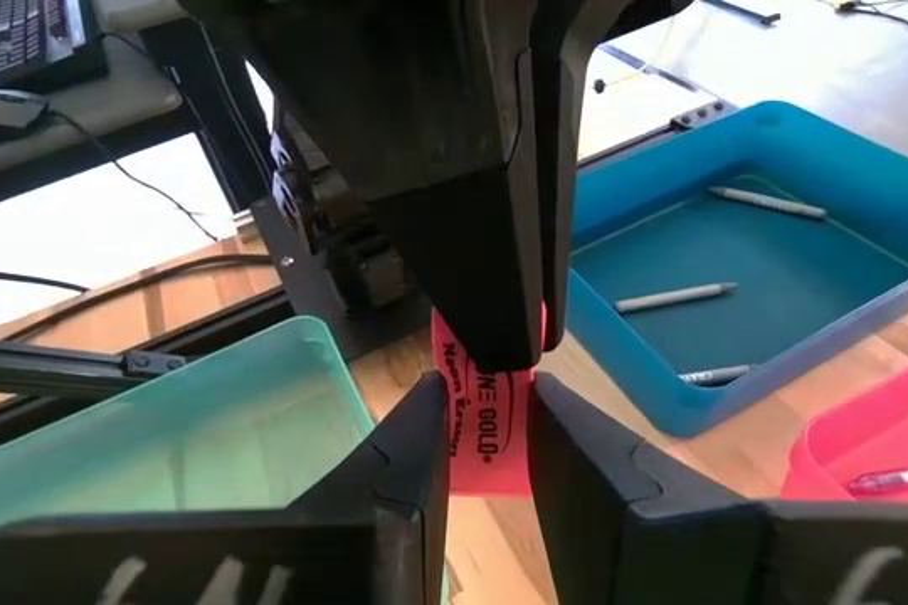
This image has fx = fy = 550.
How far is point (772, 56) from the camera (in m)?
2.350
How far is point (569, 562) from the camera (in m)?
0.077
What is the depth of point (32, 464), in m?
0.309
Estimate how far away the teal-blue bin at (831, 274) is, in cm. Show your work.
Real size ~ 26.1 cm
Edges: (578, 339), (895, 152)
Size in the image = sqrt((895 - 578)**2 + (339 - 152)**2) = 368 px
Distance from the camera = focal length * real size / size in the image = 550 * 26.1 / 368 = 39.0 cm
